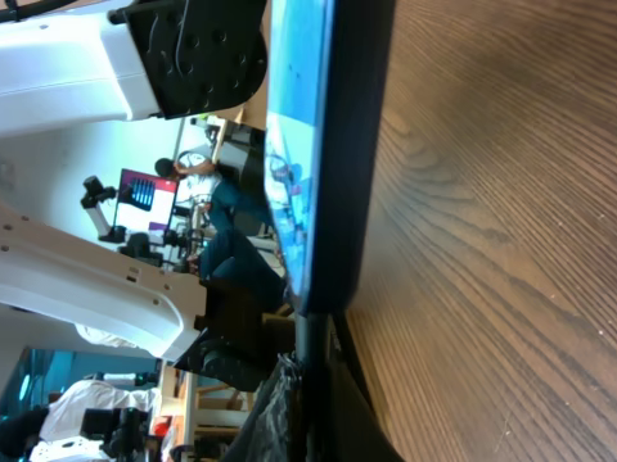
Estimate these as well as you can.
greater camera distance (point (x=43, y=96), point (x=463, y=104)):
point (x=463, y=104)
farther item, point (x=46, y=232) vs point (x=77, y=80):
point (x=46, y=232)
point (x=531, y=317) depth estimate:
0.242 meters
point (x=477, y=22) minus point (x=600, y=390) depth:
0.161 meters
